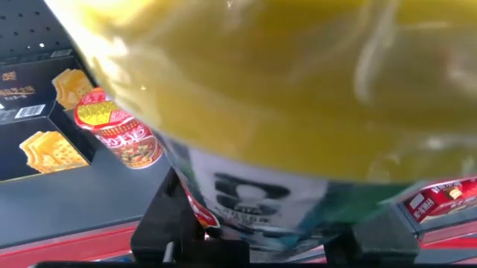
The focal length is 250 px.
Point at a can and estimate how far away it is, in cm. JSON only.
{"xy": [118, 129], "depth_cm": 28.0}
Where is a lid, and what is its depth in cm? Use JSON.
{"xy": [98, 115], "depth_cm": 28.4}
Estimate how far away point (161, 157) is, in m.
0.369
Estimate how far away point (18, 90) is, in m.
0.401
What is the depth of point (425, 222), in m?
0.628
